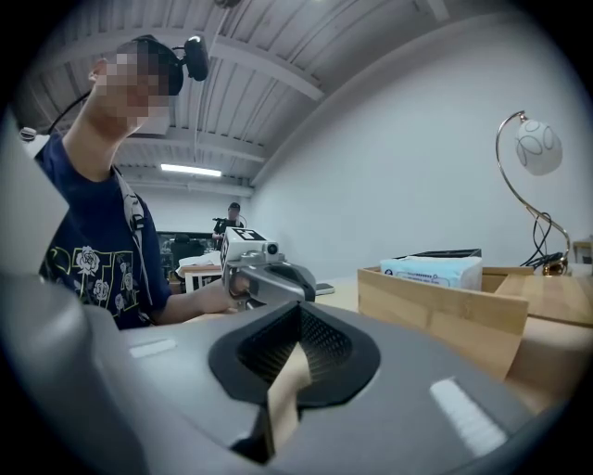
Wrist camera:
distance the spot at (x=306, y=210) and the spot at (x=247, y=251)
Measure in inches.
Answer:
62.9 inches
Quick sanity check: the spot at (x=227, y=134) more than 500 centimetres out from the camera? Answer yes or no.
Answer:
no
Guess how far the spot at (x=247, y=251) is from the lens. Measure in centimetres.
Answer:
20.9 centimetres
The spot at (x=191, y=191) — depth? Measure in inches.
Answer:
125.8 inches
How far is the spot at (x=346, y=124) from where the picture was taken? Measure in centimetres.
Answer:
121.4 centimetres
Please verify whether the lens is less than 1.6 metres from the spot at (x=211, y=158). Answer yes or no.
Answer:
no
